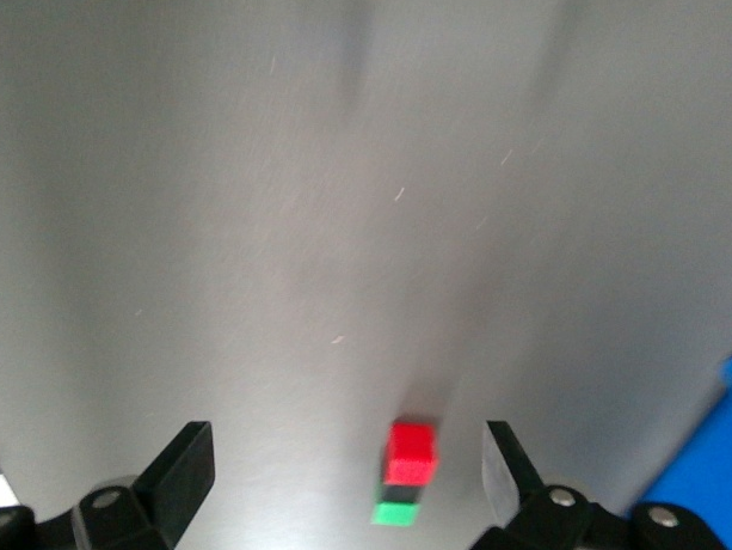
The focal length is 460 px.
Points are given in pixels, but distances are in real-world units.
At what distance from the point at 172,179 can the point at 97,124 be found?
4.5 cm

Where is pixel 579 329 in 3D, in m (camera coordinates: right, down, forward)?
(0.153, 0.039, 0.329)

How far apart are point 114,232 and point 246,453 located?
0.23 meters

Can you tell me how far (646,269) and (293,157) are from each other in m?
0.24

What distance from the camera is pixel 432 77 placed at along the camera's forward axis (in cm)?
23.0

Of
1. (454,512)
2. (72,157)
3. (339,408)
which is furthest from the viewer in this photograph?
(454,512)

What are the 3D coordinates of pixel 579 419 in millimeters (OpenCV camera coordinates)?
(181, 122, 388)

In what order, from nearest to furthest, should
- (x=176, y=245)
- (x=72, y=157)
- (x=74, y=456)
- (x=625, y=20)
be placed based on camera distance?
1. (x=625, y=20)
2. (x=72, y=157)
3. (x=176, y=245)
4. (x=74, y=456)

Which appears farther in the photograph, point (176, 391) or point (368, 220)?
point (176, 391)

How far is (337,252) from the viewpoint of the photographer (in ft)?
0.95

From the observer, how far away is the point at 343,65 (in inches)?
8.93

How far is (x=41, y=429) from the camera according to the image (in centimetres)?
39.2

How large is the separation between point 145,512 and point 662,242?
1.009 feet

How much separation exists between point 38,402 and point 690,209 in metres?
0.49

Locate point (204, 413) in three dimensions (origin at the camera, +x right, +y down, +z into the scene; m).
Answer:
(-0.133, 0.114, 0.380)

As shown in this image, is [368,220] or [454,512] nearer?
[368,220]

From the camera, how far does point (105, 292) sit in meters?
0.31

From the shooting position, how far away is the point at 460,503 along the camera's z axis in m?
0.47

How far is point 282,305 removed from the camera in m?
0.32

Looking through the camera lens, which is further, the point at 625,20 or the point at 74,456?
the point at 74,456

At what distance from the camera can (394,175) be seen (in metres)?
0.26

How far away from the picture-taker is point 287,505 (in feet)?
1.52

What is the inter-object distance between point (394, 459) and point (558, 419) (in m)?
0.14
